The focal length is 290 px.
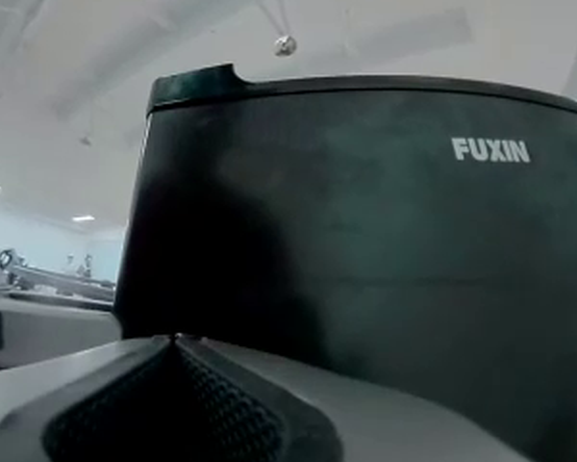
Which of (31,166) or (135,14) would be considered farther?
(31,166)

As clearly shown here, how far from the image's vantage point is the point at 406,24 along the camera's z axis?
2827mm

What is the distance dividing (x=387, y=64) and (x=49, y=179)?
5296 millimetres

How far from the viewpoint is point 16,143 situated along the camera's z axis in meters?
3.011

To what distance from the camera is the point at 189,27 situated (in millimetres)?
2438

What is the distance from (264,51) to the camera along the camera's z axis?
3.057 metres

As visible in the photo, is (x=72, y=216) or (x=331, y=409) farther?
(x=72, y=216)

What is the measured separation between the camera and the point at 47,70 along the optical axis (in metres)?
2.414

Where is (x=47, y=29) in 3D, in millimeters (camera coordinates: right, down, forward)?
(-2408, -2158, 1884)

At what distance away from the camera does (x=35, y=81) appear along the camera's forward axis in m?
2.521

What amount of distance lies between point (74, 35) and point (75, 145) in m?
2.254

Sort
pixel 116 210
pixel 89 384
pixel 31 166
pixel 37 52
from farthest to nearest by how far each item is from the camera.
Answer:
pixel 116 210 → pixel 31 166 → pixel 37 52 → pixel 89 384

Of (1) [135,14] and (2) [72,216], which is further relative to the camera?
(2) [72,216]

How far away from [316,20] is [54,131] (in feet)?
13.847

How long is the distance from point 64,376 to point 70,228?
540.6cm

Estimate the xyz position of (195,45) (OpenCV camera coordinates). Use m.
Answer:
(-0.928, -2.102, 2.764)

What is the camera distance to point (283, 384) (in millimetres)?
89

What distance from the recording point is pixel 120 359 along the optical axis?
8.6 cm

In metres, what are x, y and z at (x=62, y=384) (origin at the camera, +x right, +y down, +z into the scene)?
(-0.058, 0.046, 0.061)

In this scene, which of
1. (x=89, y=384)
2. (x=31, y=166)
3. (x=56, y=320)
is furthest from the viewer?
(x=31, y=166)

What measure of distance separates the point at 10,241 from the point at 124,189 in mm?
2239

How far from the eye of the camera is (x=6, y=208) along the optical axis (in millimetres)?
3177

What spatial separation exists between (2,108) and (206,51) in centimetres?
331.8
